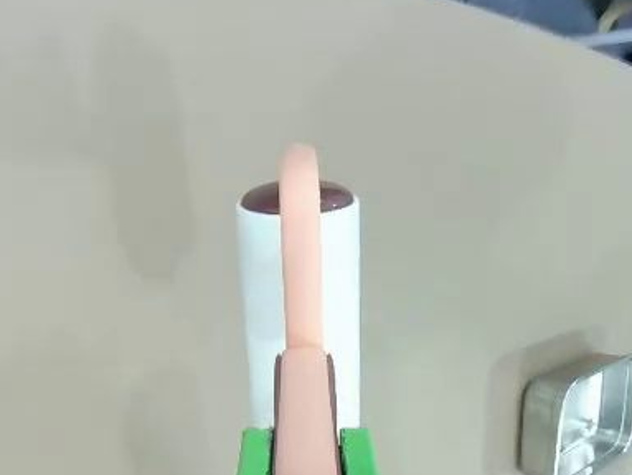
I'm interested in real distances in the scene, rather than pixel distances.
Prompt: Now find how far the spot at (456, 137) is from the spot at (332, 282).
Response: 13.7 inches.

Prompt: Locate a lint roller and estimate the distance from the camera (inches).
Response: (297, 289), 6.3 inches

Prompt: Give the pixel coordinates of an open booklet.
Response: I can't tell, because I don't see any open booklet.

